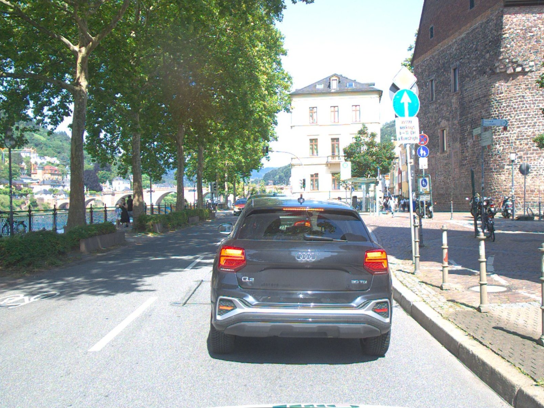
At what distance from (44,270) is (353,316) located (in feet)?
33.2

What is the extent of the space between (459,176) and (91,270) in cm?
3808

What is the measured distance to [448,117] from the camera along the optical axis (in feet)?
155

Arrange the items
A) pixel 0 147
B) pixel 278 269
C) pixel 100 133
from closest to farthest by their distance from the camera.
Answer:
pixel 278 269 → pixel 0 147 → pixel 100 133

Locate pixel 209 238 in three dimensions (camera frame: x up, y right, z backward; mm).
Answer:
(-1294, -2444, -21730)

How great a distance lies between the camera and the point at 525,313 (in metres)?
6.21

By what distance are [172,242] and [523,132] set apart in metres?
28.5

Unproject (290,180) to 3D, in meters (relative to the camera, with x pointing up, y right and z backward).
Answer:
(2.86, 2.31, -69.06)

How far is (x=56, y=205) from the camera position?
2503 cm

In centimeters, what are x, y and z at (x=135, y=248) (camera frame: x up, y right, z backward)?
(-145, -468, -1896)

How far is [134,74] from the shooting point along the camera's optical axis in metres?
22.3

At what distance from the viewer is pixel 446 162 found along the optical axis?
157 ft

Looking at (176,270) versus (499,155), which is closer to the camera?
(176,270)

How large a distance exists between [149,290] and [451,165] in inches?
1642

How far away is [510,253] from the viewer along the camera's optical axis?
12.0 metres

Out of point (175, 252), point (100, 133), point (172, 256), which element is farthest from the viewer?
point (100, 133)

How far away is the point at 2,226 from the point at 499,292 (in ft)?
59.2

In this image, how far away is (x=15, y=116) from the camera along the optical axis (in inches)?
947

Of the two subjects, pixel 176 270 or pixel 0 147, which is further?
pixel 0 147

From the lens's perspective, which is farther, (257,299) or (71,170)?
(71,170)

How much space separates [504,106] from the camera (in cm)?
3916

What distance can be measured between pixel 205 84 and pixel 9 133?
1135cm

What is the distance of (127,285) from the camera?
10.0m
